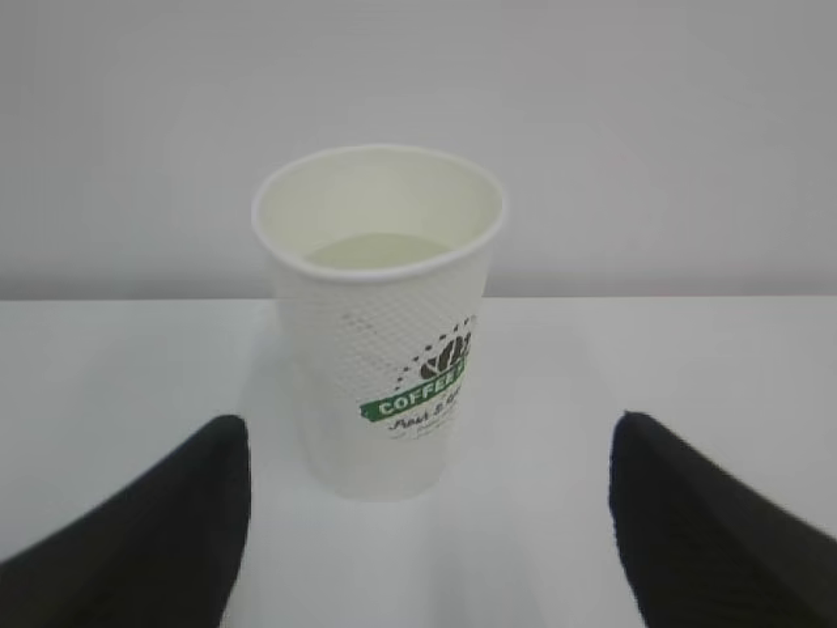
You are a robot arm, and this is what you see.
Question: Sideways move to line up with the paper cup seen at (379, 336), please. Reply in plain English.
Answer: The left/right gap between the gripper fingers and the paper cup seen at (379, 336) measures 0.6 inches left.

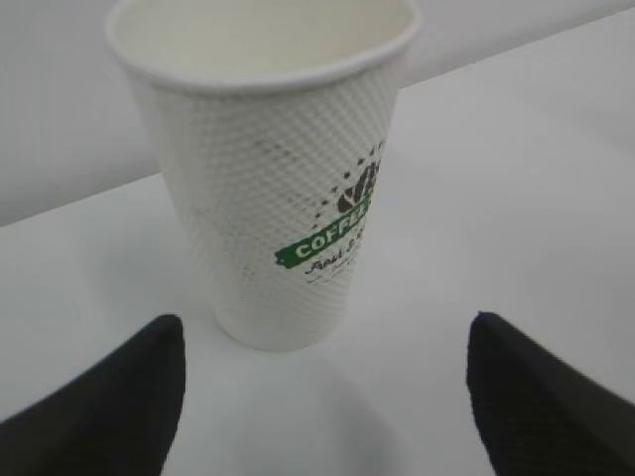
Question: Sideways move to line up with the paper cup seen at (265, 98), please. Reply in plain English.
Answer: The left/right gap between the gripper fingers and the paper cup seen at (265, 98) measures 0.5 inches left.

